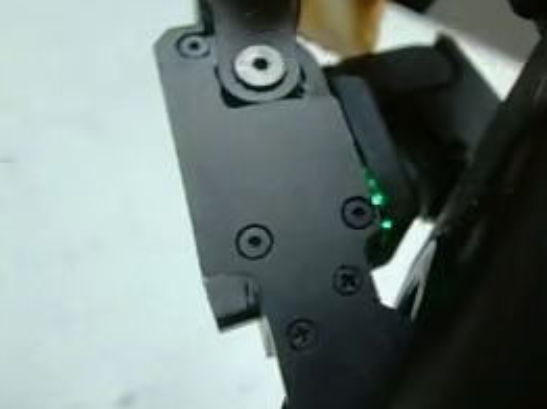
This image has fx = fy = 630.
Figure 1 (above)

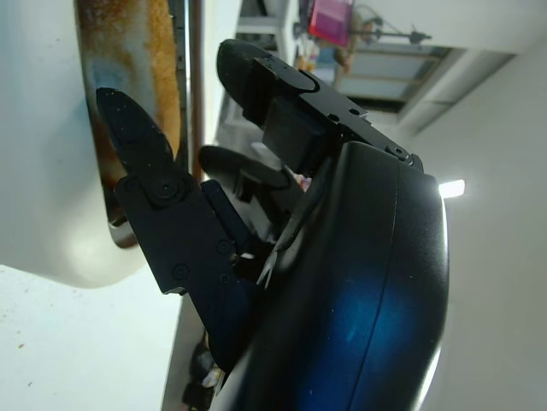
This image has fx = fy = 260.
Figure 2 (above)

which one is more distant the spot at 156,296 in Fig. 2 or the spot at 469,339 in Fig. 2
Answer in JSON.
{"result": "spot at 469,339 in Fig. 2"}
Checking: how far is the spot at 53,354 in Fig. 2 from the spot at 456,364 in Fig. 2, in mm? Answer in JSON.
{"result_mm": 3810}
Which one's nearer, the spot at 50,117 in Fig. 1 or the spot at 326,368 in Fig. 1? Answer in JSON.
{"result": "spot at 326,368 in Fig. 1"}
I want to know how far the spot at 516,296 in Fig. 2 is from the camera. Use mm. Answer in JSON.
{"result_mm": 2393}
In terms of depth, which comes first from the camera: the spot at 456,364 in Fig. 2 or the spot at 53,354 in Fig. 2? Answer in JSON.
{"result": "spot at 53,354 in Fig. 2"}
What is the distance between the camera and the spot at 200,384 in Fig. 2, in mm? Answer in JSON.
{"result_mm": 2401}
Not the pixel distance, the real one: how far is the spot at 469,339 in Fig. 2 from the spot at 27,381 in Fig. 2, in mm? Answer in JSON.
{"result_mm": 3713}
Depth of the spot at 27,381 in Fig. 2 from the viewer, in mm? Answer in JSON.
{"result_mm": 246}
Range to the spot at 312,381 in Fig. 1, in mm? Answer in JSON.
{"result_mm": 71}
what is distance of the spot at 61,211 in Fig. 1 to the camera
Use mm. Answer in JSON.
{"result_mm": 313}
